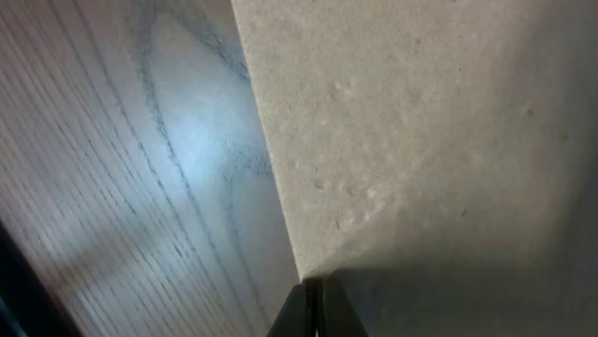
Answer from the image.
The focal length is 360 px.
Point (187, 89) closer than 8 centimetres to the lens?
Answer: No.
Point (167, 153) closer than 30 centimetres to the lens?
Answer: Yes.
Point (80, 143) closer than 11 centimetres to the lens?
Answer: No.
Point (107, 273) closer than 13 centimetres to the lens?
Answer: No.
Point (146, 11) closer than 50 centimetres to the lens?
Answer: Yes.
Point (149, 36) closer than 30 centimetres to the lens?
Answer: Yes.
